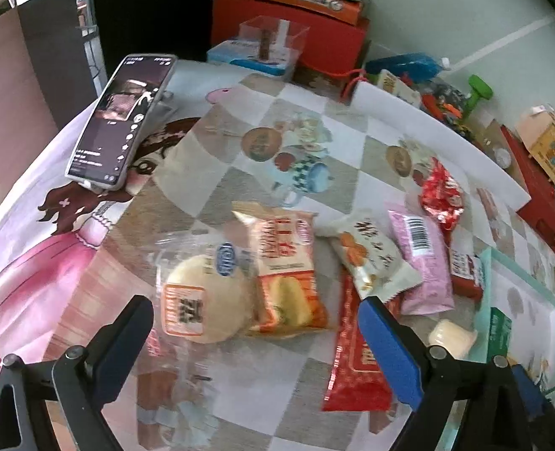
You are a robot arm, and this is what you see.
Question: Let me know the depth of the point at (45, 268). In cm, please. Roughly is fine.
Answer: 15 cm

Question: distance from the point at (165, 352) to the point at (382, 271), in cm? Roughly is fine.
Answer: 17 cm

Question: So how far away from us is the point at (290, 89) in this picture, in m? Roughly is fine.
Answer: 0.32 m

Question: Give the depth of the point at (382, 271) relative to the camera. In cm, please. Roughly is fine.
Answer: 18 cm

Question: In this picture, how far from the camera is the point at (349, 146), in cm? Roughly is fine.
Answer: 29 cm

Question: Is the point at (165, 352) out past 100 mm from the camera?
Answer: Yes

